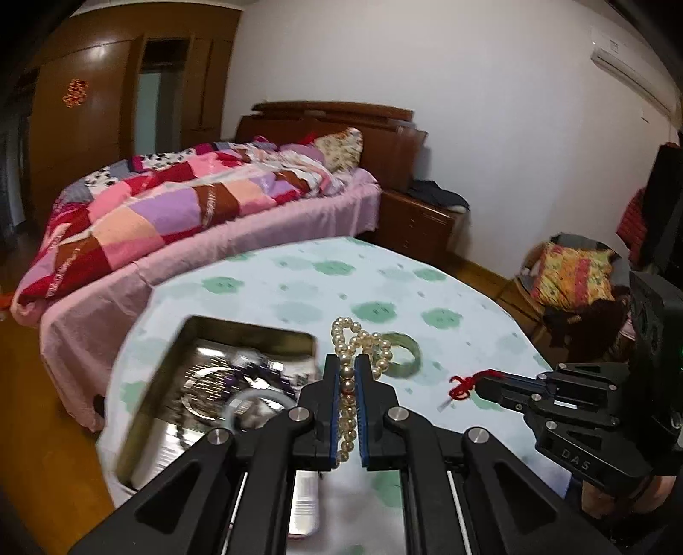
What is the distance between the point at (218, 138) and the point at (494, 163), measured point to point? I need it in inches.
They're about 128.1 inches apart.
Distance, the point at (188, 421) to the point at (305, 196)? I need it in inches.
Around 48.2 inches.
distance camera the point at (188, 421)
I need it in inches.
The camera is 7.5 inches from the point at (188, 421).
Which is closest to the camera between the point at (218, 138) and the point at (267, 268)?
It looks like the point at (267, 268) is nearer.
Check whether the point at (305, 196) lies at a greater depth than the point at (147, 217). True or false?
true
